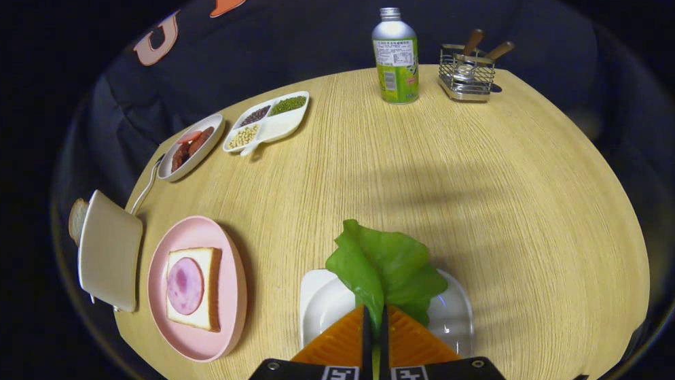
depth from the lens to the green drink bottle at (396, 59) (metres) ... 0.246
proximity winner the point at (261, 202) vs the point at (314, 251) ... point at (314, 251)
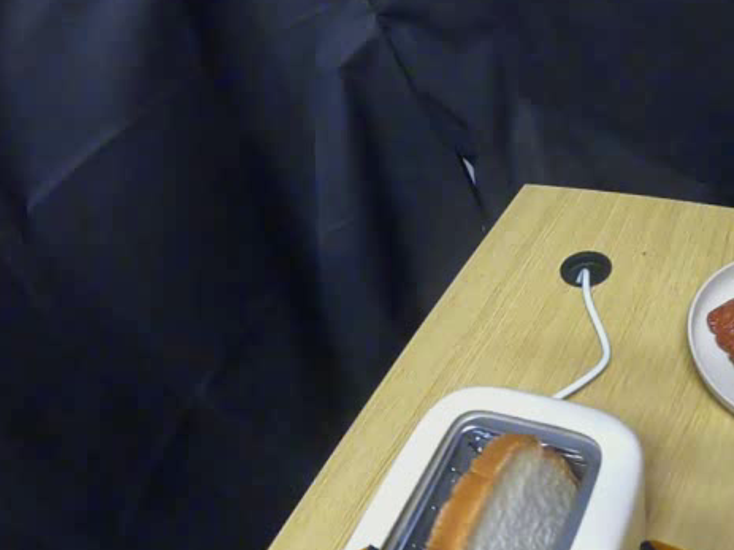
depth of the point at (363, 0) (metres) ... 0.736
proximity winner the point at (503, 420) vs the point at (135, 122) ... point at (503, 420)
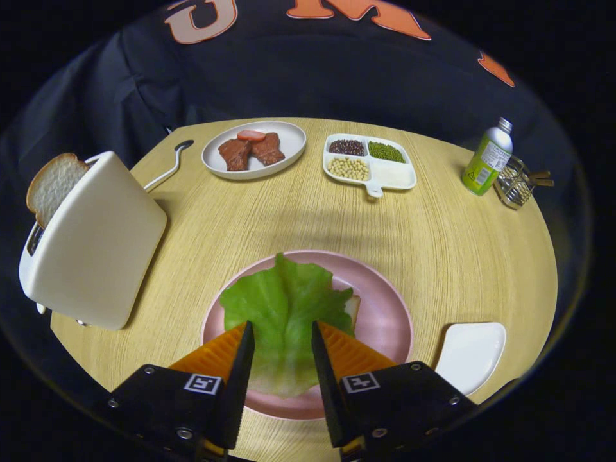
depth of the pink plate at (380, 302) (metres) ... 0.199
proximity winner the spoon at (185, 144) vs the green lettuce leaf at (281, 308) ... green lettuce leaf
